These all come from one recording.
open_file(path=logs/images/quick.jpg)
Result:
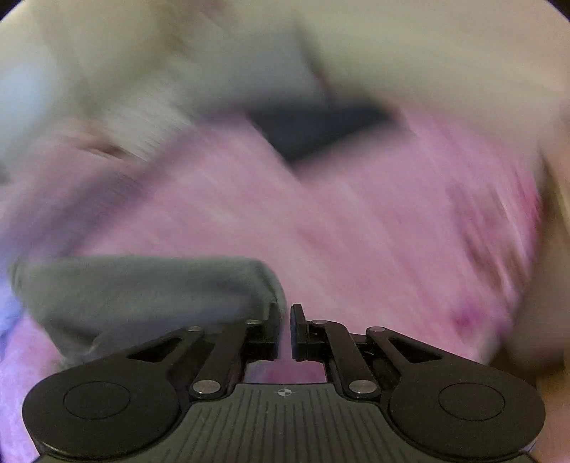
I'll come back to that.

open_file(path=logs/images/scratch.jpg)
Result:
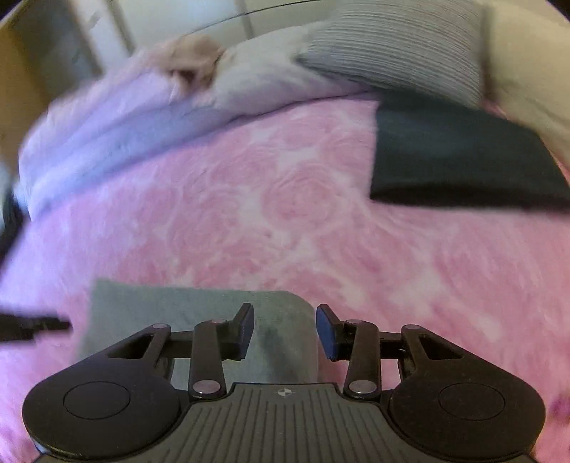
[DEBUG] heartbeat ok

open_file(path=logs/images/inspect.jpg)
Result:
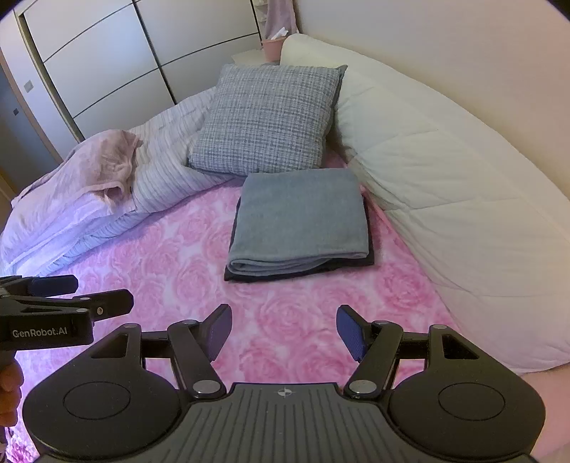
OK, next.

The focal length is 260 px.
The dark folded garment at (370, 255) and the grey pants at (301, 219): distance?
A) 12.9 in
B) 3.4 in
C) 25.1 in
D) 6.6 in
D
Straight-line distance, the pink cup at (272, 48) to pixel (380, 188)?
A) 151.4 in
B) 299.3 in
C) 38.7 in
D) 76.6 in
C
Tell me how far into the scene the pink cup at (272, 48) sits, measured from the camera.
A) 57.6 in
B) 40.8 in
B
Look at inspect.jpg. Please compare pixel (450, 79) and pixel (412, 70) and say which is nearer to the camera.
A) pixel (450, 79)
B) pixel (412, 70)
A
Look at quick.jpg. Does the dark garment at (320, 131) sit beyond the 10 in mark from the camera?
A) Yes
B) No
A
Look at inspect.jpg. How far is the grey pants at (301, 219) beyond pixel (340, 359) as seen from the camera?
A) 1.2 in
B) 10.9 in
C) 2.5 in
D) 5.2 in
D
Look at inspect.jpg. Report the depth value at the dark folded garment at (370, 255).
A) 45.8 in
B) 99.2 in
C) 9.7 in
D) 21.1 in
D
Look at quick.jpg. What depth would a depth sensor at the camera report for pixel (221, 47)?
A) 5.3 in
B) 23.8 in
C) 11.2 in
B
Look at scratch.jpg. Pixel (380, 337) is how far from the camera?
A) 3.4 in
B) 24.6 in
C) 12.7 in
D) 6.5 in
A
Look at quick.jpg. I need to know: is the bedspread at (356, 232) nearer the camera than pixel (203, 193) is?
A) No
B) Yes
B
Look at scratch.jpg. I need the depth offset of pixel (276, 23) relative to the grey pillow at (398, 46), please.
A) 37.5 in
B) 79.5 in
A
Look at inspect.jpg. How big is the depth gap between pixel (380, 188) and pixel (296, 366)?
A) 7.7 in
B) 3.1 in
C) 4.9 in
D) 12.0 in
C
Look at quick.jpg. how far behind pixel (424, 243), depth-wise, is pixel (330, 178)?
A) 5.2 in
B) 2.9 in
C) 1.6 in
A
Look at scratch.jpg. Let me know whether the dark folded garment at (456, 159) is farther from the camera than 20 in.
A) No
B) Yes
A
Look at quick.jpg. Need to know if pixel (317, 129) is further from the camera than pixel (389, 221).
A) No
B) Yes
B
